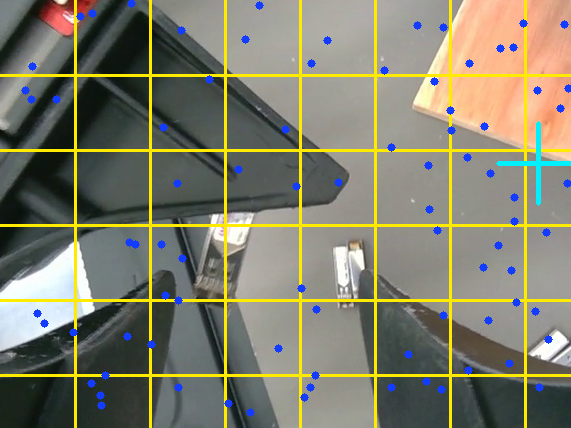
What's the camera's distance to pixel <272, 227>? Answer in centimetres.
~42.3 cm
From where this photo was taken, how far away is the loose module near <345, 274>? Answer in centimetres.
~39.0 cm
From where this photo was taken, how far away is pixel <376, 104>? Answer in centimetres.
~41.9 cm
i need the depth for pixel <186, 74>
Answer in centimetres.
~12.4 cm
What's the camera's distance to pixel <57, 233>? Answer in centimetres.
~11.5 cm
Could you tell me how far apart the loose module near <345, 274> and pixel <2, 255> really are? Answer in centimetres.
~30.5 cm
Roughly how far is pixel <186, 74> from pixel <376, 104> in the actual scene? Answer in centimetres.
~32.5 cm
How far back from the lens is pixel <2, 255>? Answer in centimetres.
~12.3 cm
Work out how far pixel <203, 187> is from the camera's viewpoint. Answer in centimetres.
~12.8 cm
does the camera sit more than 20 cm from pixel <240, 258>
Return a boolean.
false
